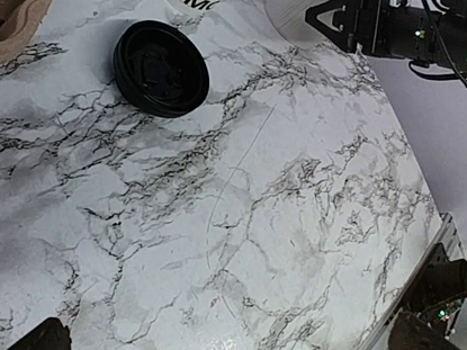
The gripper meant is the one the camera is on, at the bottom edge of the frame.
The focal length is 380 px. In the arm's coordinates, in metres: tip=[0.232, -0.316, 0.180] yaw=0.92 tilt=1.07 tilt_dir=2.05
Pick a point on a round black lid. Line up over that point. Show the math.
Round black lid: pixel (159, 66)
Where the gripper would land: (68, 326)
Offset right in the picture ~ 0.048 m
Offset up in the picture ~ 0.224 m
Picture right, in the arm's axes = (cos(yaw), sin(yaw)) = (cos(0.92), sin(0.92)) = (0.606, 0.796)
Picture up, in the arm's axes = (-sin(yaw), cos(yaw)) = (-0.796, 0.606)
Move = offset right * picture right + offset up * picture up = 0.048 * (0.606, 0.796) + 0.224 * (-0.796, 0.606) = (-0.149, 0.174) m
New position = tip + move = (0.232, -0.316) + (-0.149, 0.174) = (0.083, -0.142) m
Distance to move = sqrt((-0.149)**2 + 0.174**2) = 0.229 m
Lined up to begin with (within 0.02 m)? 0.229 >= 0.02, so no
